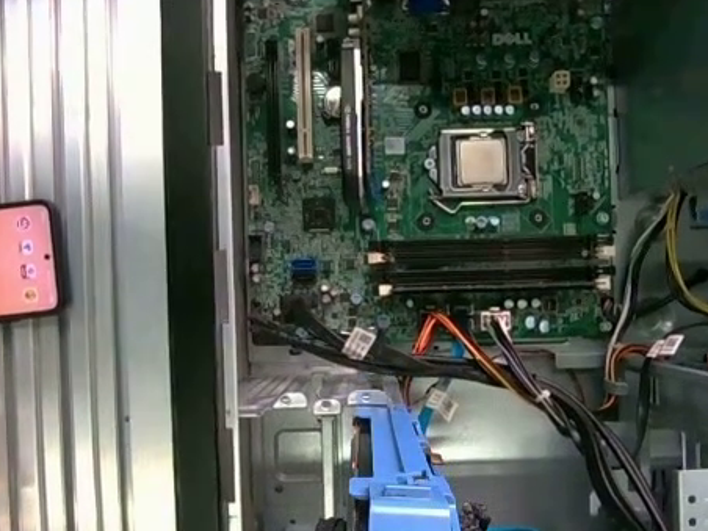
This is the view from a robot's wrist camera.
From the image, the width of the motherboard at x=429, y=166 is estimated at 243mm.
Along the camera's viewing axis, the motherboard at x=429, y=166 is 410mm out.
